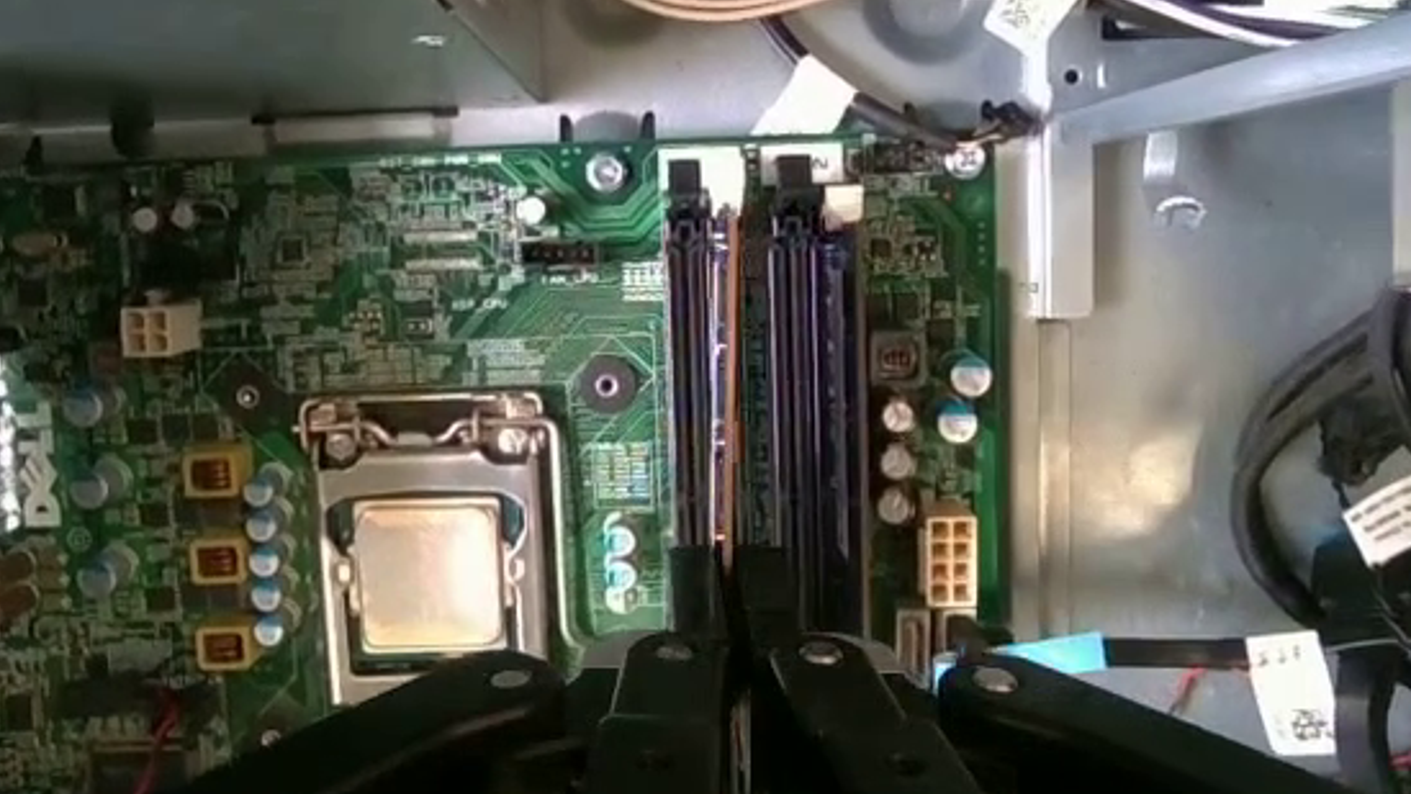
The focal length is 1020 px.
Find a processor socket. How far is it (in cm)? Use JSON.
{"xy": [438, 484], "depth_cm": 20.7}
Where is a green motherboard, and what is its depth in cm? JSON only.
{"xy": [137, 389], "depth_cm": 21.1}
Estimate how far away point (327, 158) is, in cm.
20.8
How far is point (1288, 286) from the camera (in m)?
0.223
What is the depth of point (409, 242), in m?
0.208
